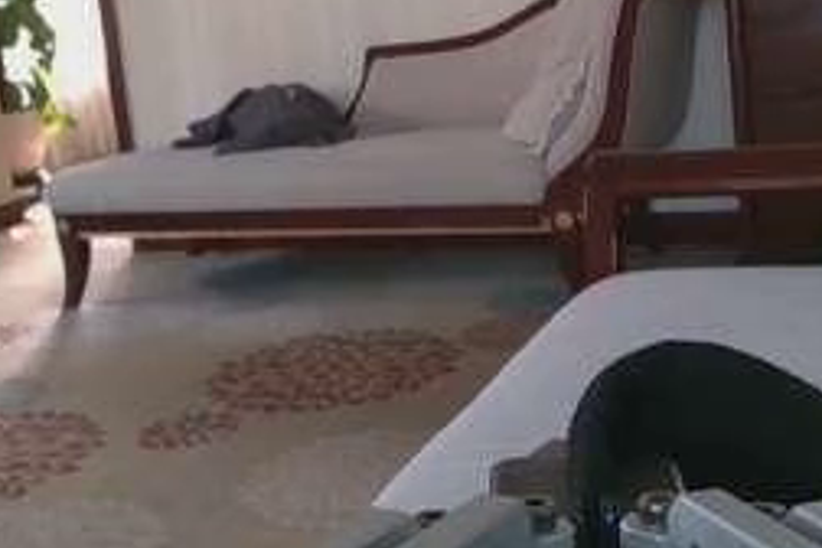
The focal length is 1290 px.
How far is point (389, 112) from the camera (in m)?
3.878
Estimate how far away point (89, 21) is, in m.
5.018
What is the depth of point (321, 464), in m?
2.313
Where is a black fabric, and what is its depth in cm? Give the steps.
Position in the image: (278, 115)
Endpoints: (189, 125), (342, 111)
Apparent span = sqrt((342 - 189)^2 + (125 - 111)^2) = 154 px
Actual span ≈ 48.0 cm
Distance from the camera = focal length * actual span / apparent span = 1290 * 48.0 / 154 = 402.1 cm
